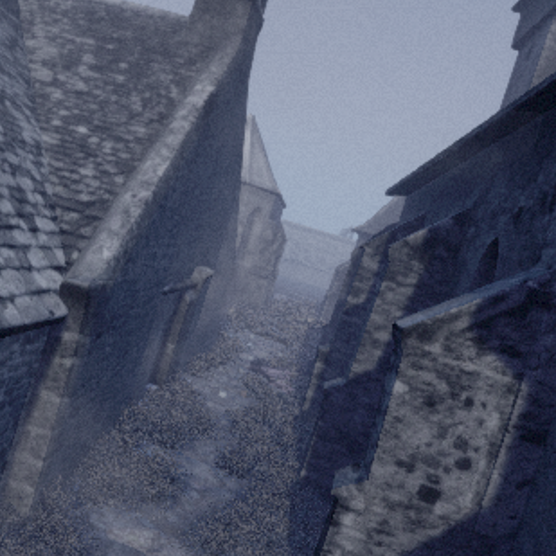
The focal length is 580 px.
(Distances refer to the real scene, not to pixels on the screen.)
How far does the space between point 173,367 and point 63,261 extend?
24.0 ft

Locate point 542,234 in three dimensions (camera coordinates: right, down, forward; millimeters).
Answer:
(2954, -505, 6782)

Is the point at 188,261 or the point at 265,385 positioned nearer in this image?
the point at 188,261

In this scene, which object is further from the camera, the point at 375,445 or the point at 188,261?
the point at 188,261

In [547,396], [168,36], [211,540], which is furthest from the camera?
[168,36]

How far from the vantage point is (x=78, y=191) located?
8.80m

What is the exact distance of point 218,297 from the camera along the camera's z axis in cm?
1920

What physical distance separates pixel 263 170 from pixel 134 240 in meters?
29.4

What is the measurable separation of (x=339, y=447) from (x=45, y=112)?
26.4 feet

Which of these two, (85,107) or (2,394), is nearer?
(2,394)

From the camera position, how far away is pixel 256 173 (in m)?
36.2

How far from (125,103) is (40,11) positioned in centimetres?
436

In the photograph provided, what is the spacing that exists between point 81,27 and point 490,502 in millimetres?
12020

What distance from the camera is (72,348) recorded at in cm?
713

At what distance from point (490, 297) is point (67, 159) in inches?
270

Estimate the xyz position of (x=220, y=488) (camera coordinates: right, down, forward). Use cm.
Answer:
(-107, 371, 1031)

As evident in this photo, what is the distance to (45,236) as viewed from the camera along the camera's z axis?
762 cm

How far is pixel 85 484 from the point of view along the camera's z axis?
27.3ft

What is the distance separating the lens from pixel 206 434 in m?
12.2

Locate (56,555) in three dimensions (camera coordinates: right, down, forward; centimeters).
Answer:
(-260, 321, 665)

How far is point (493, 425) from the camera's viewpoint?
6227 mm

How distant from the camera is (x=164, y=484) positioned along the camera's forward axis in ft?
29.9

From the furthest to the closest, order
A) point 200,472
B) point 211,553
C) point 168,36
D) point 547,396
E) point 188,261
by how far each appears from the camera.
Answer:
point 188,261 → point 168,36 → point 200,472 → point 211,553 → point 547,396
